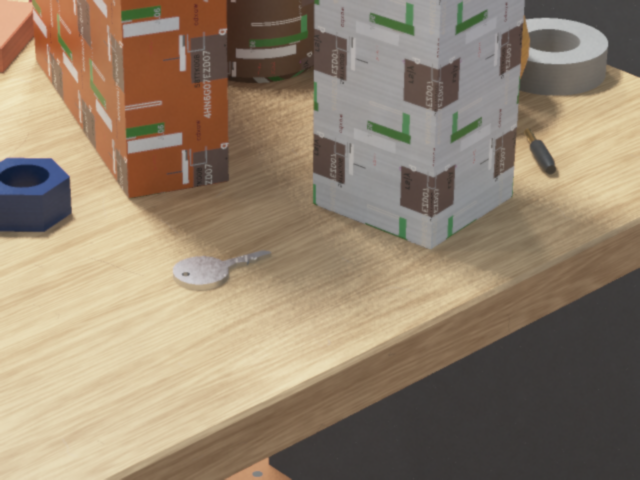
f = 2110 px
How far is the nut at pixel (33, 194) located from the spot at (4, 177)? ~31 mm.
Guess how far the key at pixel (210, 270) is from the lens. ~975 mm.
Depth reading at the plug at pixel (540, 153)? ~1073 mm.
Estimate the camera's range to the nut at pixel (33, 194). ~1002 mm.
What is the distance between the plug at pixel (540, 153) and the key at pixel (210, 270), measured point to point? ~199 mm.
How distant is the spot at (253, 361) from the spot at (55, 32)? ~291 mm.
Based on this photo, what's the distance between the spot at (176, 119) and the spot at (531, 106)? ~214 mm.
